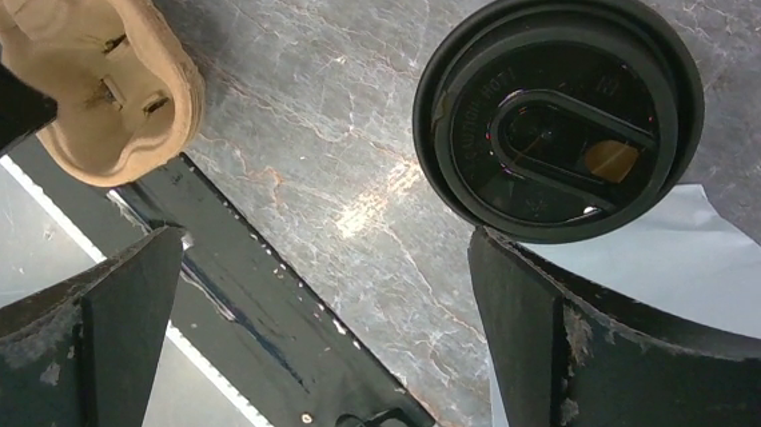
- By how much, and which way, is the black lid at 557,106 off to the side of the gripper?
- 7.0 cm to the right.
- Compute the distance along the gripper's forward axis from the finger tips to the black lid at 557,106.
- 3.4 cm.
